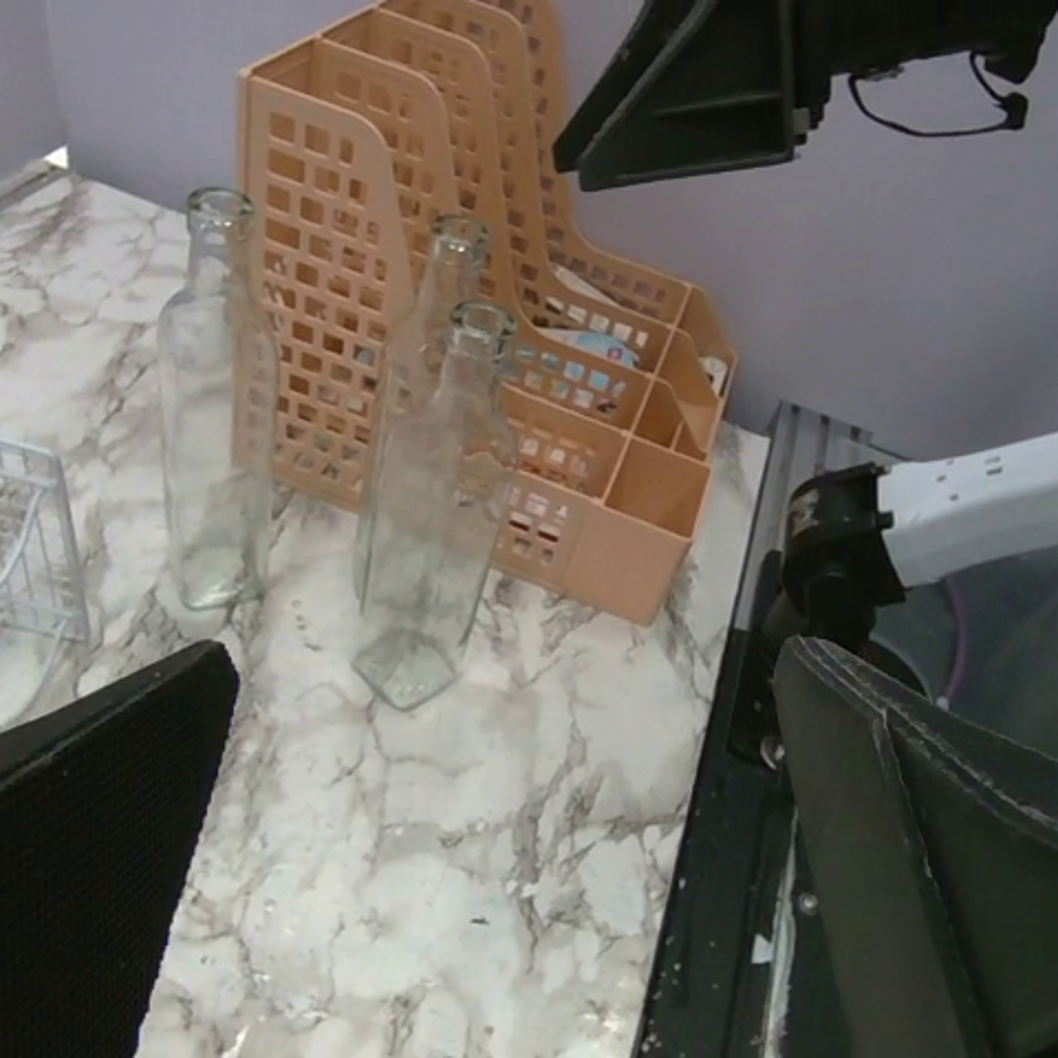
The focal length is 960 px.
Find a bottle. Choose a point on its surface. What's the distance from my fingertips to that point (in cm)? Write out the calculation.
Where the fingertips would meet: pixel (501, 662), depth ≈ 14.9 cm
Bottle: pixel (446, 452), depth ≈ 46.3 cm
Forward = object depth - fingertip depth = 46.3 - 14.9 = 31.4 cm
Right of the fingertips ≈ -4.2 cm
Down from the fingertips ≈ -6.1 cm
Distance = √(forward² + right² + down²) = √(31.4² + (-4.2)² + (-6.1)²) = 32.3 cm
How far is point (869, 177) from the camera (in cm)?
75.7
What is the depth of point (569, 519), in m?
0.620
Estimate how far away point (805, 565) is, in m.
0.580
